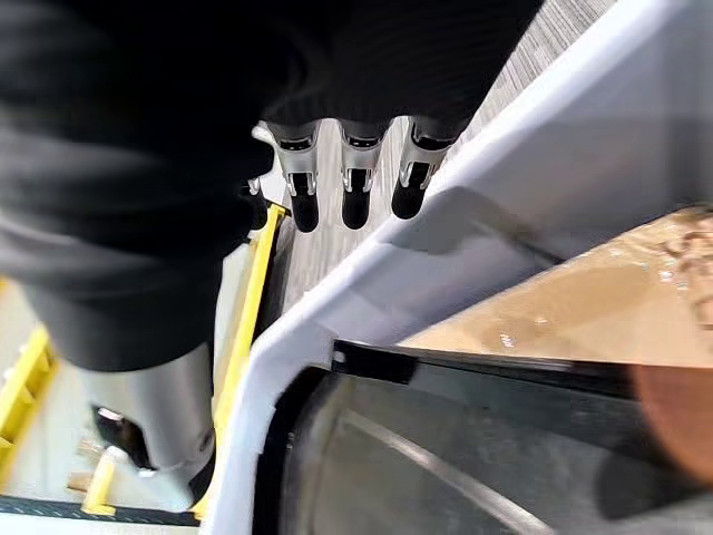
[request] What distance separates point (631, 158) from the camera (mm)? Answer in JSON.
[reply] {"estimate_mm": 131}
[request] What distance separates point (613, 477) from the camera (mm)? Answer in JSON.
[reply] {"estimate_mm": 102}
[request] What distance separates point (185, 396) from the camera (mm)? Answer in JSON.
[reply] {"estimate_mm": 82}
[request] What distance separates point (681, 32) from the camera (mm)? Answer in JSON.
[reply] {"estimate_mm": 98}
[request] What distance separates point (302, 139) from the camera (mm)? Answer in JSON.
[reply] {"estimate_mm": 127}
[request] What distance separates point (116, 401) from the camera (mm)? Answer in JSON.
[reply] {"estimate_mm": 75}
